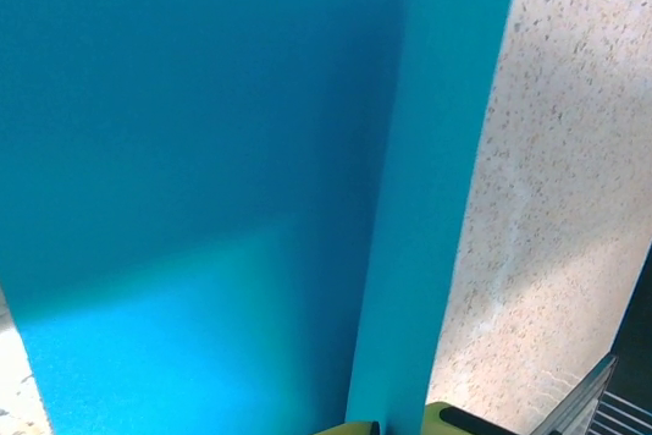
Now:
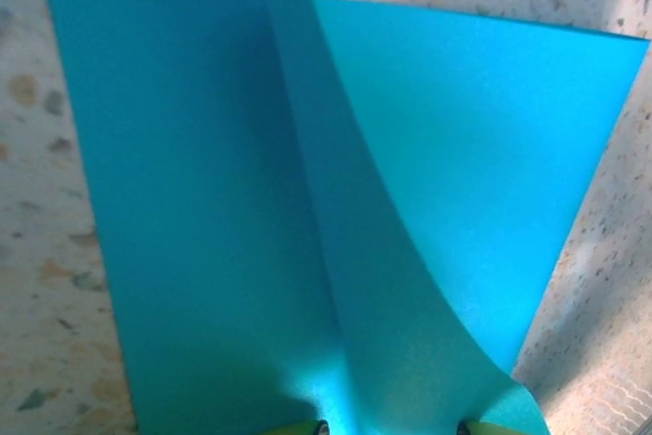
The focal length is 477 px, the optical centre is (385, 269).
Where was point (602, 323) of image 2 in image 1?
[459, 305]
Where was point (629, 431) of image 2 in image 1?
[552, 409]
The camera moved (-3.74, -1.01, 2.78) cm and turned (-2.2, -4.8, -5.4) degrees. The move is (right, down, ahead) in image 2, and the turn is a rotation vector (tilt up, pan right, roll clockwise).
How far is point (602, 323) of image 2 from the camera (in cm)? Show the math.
Match in image 1: (459, 305)
Lens distortion: small
Corrected for the turn = (459, 305) rotated by (2.2, 4.8, 5.4) degrees = (497, 296)
Parallax in x = 497 − 602 = -105 px
Pixels from centre = 497 − 385 = 112 px
Depth = (focal length × move right − pixels from centre × move ahead) ÷ parallax = (477 × (-3.74) − 112 × 2.78) ÷ (-105) = (-1783.98 − 311.36) ÷ (-105) = -2095.34 ÷ (-105) = 20.0 cm
